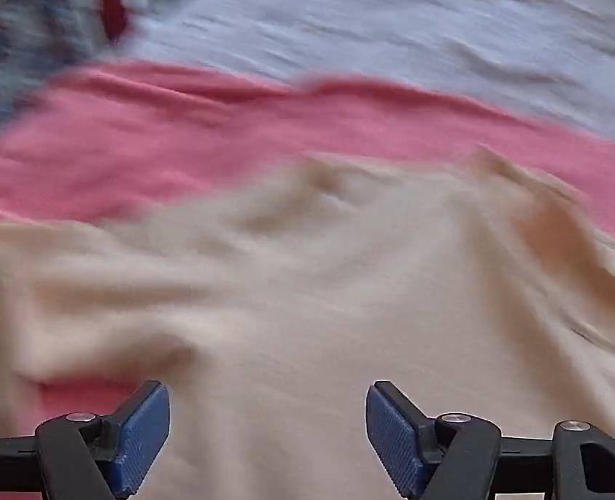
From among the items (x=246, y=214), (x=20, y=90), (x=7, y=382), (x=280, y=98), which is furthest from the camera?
(x=20, y=90)

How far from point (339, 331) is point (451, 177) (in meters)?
0.120

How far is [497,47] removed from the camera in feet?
1.354

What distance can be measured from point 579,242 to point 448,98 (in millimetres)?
144

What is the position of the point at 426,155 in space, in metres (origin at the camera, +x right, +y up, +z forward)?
(0.071, 0.056, 0.313)

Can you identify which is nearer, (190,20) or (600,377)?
(600,377)

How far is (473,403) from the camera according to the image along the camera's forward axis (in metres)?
0.202

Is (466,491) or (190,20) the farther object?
(190,20)

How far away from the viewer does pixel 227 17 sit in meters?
0.472

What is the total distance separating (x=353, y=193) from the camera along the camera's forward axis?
279mm

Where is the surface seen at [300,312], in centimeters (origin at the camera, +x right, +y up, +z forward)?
(-0.3, -2.6, 22.4)

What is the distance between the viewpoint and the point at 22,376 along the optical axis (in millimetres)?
195

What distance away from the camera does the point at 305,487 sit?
0.170m

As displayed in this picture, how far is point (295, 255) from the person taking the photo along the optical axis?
9.78 inches

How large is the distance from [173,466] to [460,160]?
0.756ft

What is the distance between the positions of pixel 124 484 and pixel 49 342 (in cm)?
14.7

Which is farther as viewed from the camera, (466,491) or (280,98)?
(280,98)

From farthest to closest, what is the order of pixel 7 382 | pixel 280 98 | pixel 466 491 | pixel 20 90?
pixel 20 90 > pixel 280 98 > pixel 7 382 > pixel 466 491

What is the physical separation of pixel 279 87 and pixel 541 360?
0.250 m

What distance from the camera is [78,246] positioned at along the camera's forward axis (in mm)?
249

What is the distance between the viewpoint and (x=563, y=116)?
34.5cm

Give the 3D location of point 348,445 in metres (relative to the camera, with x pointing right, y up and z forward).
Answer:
(0.015, -0.069, 0.182)

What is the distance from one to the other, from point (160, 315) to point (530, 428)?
159 mm
